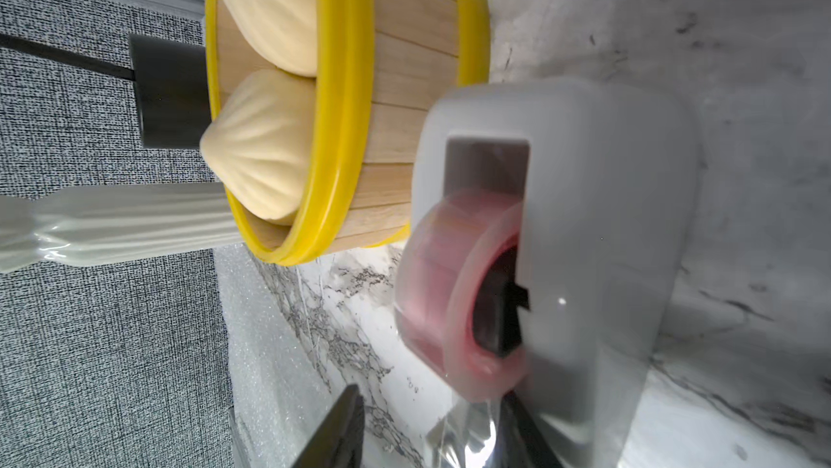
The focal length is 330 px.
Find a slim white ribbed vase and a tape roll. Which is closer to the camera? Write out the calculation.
Slim white ribbed vase: at (89, 224), depth ≈ 24.0 cm
Tape roll: at (471, 226), depth ≈ 6.5 cm
Comparison: 6.5 < 24.0
Closer to the camera: tape roll
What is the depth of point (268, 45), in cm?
12.9
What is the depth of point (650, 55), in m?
0.081
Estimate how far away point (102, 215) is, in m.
0.244
